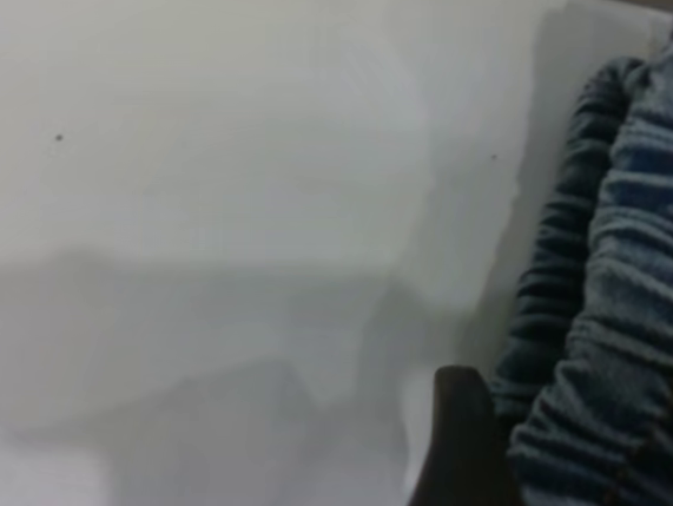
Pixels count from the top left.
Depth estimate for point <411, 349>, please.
Roughly 14.5cm from the viewpoint.

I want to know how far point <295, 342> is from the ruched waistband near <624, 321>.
Close to 6.0cm.

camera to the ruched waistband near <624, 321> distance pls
12.7cm, roughly.

